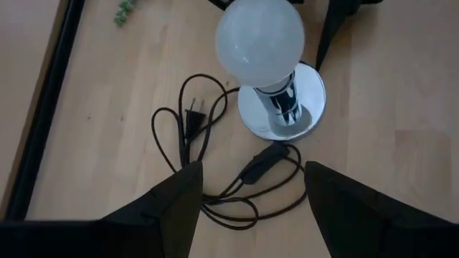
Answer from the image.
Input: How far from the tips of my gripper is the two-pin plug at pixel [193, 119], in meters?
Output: 0.216 meters
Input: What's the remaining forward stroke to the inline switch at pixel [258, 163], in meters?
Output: 0.146 meters
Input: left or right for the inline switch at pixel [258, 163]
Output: right
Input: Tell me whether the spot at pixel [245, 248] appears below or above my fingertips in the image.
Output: below
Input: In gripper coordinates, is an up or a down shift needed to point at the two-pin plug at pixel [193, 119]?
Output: down
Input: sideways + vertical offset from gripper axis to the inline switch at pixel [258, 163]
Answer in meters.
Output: 0.021 meters right / 0.073 meters down
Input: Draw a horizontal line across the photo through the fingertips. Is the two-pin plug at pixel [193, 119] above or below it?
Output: above
